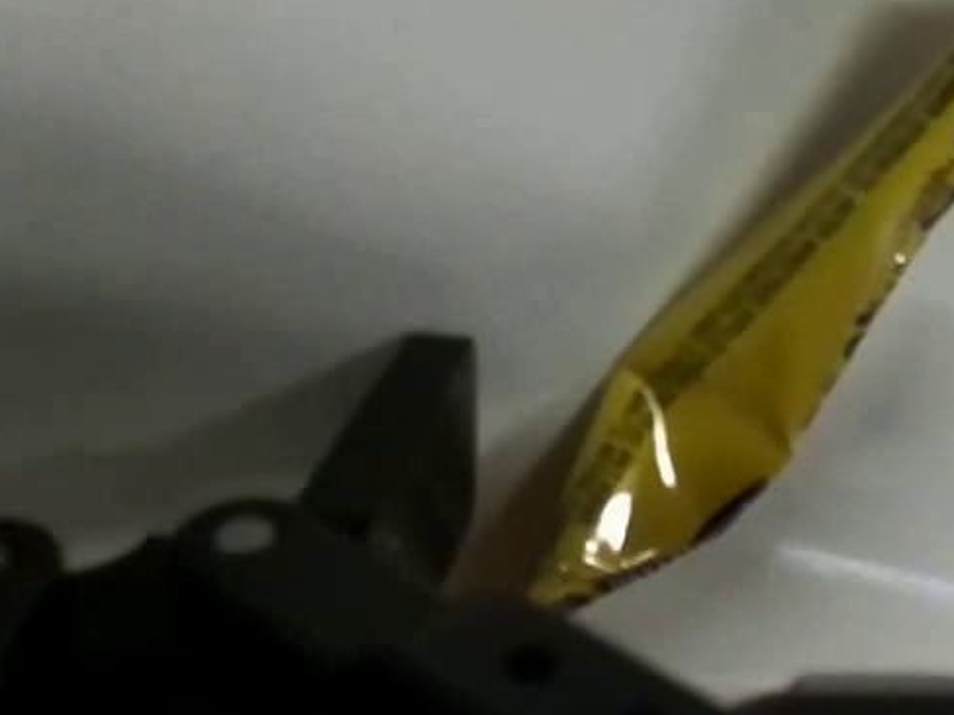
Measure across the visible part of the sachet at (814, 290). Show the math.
True span ≈ 1.8 cm
Edges: (751, 227), (861, 336)
Apparent span = √((861 − 751)² + (336 − 227)²) = 155 px
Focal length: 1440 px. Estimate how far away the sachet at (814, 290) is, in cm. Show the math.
Depth = focal length × true span / apparent span = 1440 × 1.8 / 155 = 16.7 cm
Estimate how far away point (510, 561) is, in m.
0.179
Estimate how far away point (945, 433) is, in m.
0.212
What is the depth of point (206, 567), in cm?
11.1
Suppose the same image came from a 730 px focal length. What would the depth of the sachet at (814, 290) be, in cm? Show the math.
Depth = focal length × true span / apparent span = 730 × 1.8 / 155 = 8.5 cm
